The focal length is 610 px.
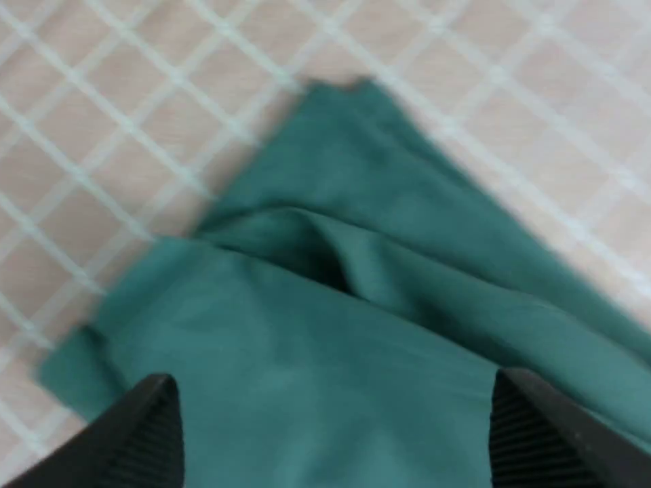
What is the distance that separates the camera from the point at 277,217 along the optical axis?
13.28 inches

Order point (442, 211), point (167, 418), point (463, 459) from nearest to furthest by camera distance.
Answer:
point (167, 418), point (463, 459), point (442, 211)

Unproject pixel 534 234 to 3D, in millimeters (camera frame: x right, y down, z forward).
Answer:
(116, -5, 345)

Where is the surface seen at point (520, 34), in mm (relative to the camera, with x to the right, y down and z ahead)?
(116, -125, 372)

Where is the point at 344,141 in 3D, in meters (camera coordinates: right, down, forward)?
(0.011, -0.060, 0.359)

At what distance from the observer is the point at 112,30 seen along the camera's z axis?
0.401 meters

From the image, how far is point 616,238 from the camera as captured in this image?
1.136ft

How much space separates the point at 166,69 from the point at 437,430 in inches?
10.63

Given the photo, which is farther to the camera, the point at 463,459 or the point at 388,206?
the point at 388,206

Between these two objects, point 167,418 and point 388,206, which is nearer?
point 167,418

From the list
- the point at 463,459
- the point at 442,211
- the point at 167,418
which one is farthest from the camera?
the point at 442,211

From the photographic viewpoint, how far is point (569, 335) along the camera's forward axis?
0.311 m

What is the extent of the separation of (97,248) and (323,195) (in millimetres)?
140

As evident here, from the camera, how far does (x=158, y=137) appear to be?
1.252ft

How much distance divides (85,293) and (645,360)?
0.310 m

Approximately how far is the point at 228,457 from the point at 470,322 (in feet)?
0.459

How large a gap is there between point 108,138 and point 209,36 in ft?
0.298

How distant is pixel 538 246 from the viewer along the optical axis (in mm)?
343

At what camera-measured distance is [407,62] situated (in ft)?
1.234

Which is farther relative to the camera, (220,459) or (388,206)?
(388,206)

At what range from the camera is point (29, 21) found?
40.9 centimetres

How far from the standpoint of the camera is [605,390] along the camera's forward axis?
11.69 inches

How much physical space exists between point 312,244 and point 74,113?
0.180m
